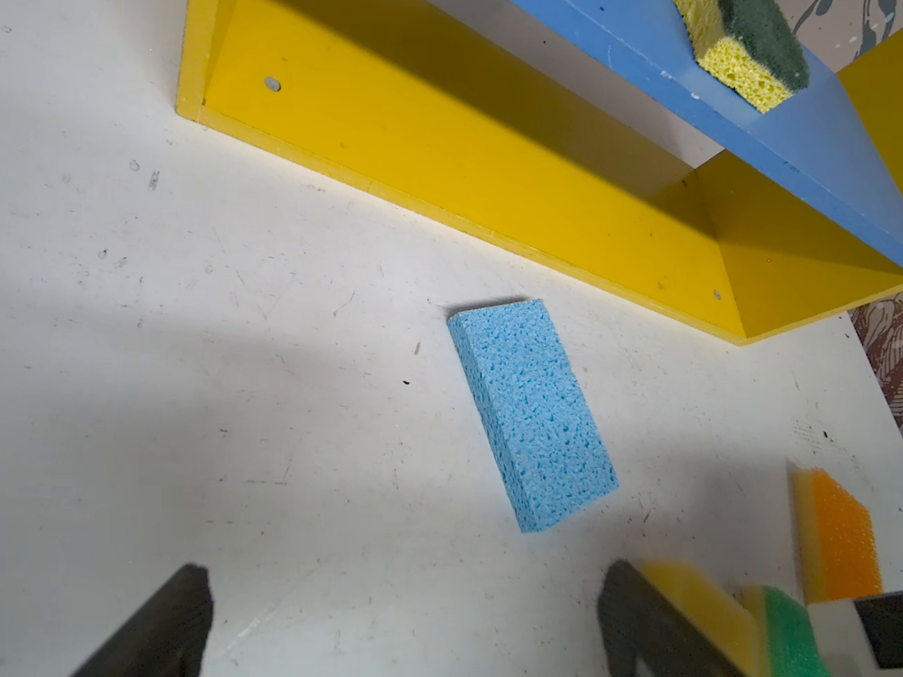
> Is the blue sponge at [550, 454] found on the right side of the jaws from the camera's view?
Yep
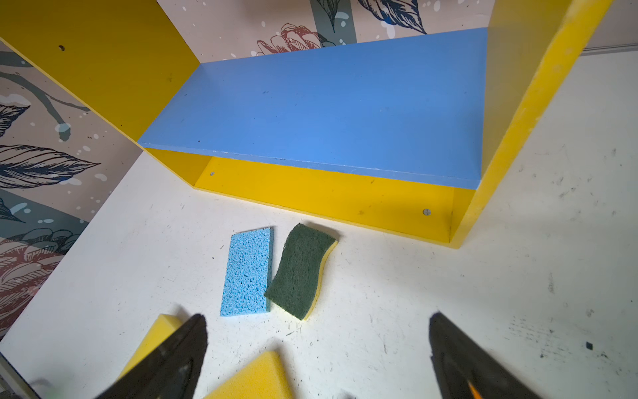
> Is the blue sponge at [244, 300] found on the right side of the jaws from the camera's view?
Nope
